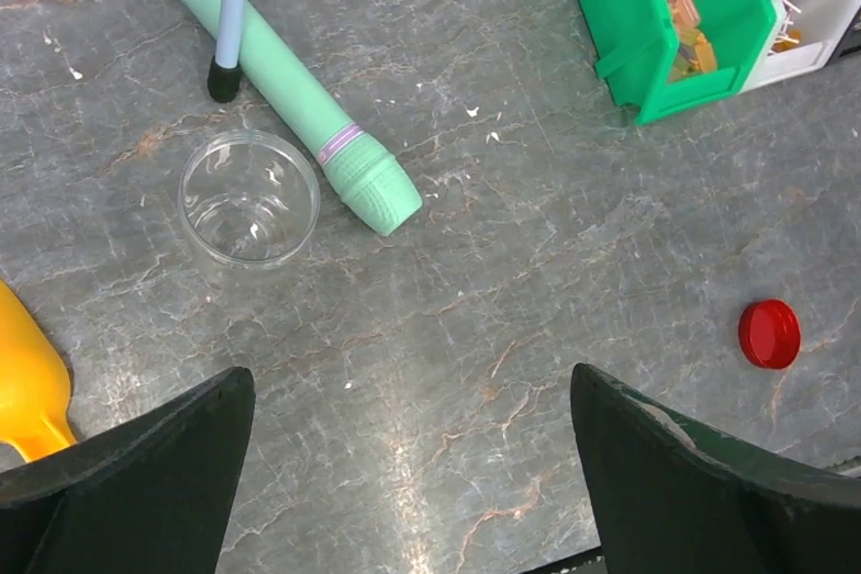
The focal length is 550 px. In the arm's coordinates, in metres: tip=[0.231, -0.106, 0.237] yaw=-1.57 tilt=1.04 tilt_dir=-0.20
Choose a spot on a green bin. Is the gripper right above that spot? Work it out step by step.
Green bin: pixel (631, 24)
Spot straight below the gripper: (299, 376)
Error right in the picture: about 0.239 m
Error up in the picture: about 0.268 m
Picture right, in the arm's axes = (cos(yaw), sin(yaw)) = (cos(-1.57), sin(-1.57)) = (0.001, -1.000)
Picture up, in the arm's axes = (-sin(yaw), cos(yaw)) = (1.000, 0.001)
Move = error right * picture right + error up * picture up = 0.239 * (0.001, -1.000) + 0.268 * (1.000, 0.001) = (0.268, -0.239) m
New position = tip + move = (0.231, -0.106) + (0.268, -0.239) = (0.499, -0.345) m
Length of the move = sqrt(0.268^2 + (-0.239)^2) = 0.359 m
Lined up (within 0.02 m)? 0.359 >= 0.02, so no
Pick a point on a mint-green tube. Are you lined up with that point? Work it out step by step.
Mint-green tube: pixel (364, 172)
Spot straight below the gripper: (299, 376)
Error right in the picture: about 0.032 m
Error up in the picture: about 0.127 m
Picture right, in the arm's axes = (cos(yaw), sin(yaw)) = (cos(-1.57), sin(-1.57)) = (0.001, -1.000)
Picture up, in the arm's axes = (-sin(yaw), cos(yaw)) = (1.000, 0.001)
Move = error right * picture right + error up * picture up = 0.032 * (0.001, -1.000) + 0.127 * (1.000, 0.001) = (0.127, -0.032) m
New position = tip + move = (0.231, -0.106) + (0.127, -0.032) = (0.358, -0.138) m
Length of the move = sqrt(0.127^2 + (-0.032)^2) = 0.131 m
Lined up (within 0.02 m)? 0.131 >= 0.02, so no
